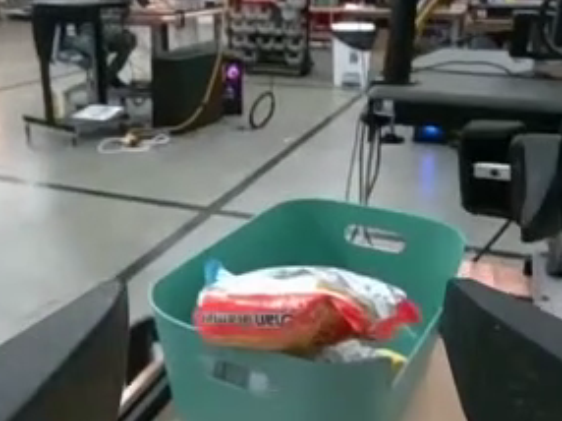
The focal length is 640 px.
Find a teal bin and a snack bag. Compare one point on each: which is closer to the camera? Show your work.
Teal bin: pixel (293, 416), depth ≈ 40.7 cm
Snack bag: pixel (293, 309), depth ≈ 36.4 cm
Comparison: 36.4 < 40.7
Closer to the camera: snack bag
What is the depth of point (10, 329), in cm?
226.8
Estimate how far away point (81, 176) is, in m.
3.793
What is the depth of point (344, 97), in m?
5.575
